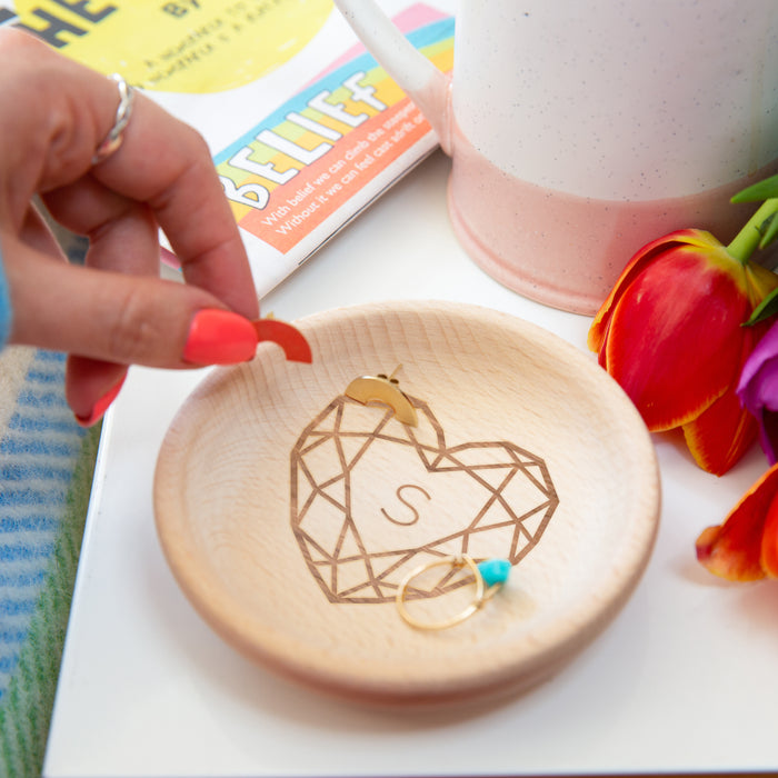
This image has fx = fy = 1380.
| depth at the round wooden dish | 31.1cm |
| d(the tulip petal @ 676,337, the round wooden dish @ 408,498) | 7.0cm |
| real distance the surface at 766,489 to the surface at 666,77 | 9.0cm |
| the surface at 153,78 to the surface at 691,146 dist | 17.3cm |
| the surface at 153,78 z-depth | 40.7cm |
